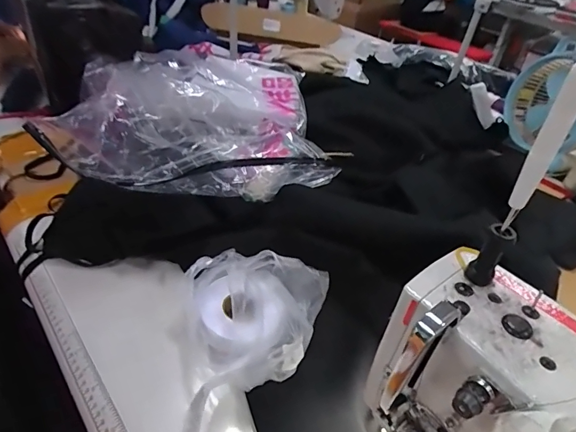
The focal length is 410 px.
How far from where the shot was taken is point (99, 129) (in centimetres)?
46.7

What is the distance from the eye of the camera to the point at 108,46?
0.707m

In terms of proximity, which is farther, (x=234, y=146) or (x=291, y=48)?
(x=291, y=48)

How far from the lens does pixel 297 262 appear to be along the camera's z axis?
44.5 cm

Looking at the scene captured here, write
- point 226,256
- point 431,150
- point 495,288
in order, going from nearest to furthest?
point 495,288 < point 226,256 < point 431,150

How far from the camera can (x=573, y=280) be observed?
2.118ft

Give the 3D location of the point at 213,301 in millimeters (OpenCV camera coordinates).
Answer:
(-83, 95, 457)

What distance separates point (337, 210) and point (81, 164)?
309 millimetres

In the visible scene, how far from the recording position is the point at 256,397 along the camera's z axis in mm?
414

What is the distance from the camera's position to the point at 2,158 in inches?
26.67

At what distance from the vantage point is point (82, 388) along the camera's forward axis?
0.417 meters

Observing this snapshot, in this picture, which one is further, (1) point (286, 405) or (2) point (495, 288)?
(1) point (286, 405)

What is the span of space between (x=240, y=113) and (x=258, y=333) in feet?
1.133

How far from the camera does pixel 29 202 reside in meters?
0.598

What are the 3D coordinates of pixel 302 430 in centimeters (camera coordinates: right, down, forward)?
(1.4, 20.7, 39.6)

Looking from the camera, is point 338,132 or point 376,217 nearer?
point 376,217

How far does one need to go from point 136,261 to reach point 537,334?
1.513 ft

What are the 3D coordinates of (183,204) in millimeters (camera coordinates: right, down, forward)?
(-133, -15, 521)

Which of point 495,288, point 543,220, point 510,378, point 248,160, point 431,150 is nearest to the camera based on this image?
point 510,378

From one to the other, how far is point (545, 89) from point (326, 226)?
775 millimetres

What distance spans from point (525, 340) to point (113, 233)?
0.452 meters

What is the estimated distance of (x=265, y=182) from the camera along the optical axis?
54.9 centimetres

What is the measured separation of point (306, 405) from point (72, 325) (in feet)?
0.908
